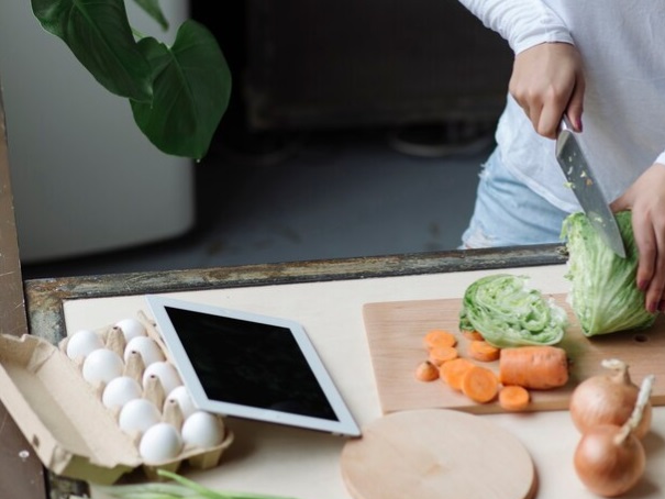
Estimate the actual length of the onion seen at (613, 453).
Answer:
0.14 meters
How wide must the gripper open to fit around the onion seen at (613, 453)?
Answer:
0.07 meters
